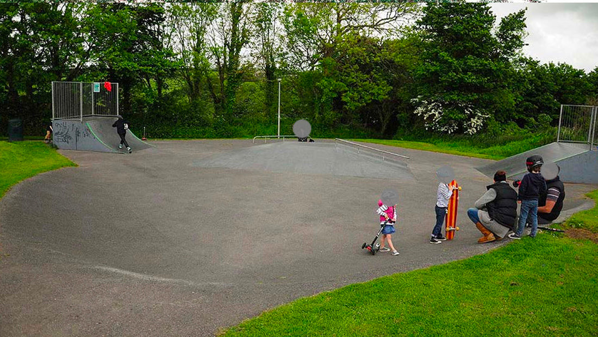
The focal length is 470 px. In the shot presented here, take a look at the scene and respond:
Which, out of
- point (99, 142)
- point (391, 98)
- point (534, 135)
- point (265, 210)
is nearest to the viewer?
point (265, 210)

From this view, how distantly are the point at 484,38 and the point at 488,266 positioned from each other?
33094 millimetres

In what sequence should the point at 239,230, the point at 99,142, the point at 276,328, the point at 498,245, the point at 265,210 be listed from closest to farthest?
the point at 276,328 < the point at 498,245 < the point at 239,230 < the point at 265,210 < the point at 99,142

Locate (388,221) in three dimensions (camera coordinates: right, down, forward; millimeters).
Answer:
(1671, 979, 8711)

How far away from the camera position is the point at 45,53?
31906mm

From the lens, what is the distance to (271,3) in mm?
42375

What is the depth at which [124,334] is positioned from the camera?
5.52 metres

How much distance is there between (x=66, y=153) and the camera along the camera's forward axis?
23.4 meters

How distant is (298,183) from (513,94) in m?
28.9

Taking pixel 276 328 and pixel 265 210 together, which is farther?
pixel 265 210

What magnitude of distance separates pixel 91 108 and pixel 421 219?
2248 centimetres

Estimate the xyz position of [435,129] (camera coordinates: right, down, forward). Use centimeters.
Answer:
(1126, -318, 3862)

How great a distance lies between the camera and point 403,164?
2258 centimetres

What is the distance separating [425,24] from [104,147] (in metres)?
26.9

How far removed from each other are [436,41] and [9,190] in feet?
110

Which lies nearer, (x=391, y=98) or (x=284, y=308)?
(x=284, y=308)

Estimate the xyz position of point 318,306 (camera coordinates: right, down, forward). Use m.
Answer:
(0.26, 1.82, 6.22)

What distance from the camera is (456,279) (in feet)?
23.7

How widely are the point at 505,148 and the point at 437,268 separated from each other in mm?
24968

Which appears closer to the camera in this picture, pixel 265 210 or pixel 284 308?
pixel 284 308

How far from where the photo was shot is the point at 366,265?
8430 millimetres

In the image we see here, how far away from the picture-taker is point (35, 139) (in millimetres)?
30484

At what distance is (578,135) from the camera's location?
21.6 m
